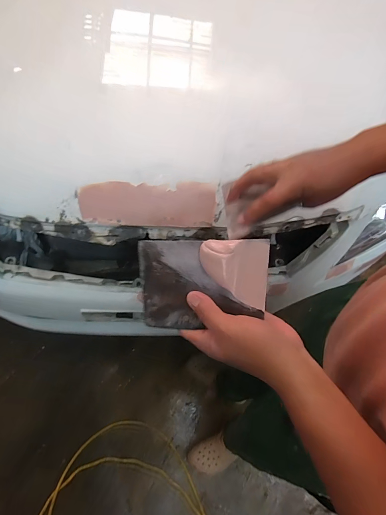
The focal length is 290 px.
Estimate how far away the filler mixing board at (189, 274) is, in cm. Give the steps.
Edge pixels: (140, 282), (267, 282)
True span ≈ 13.8 cm
Apparent span = 267 - 140 = 127 px
Depth = focal length × true span / apparent span = 290 × 13.8 / 127 = 31.5 cm
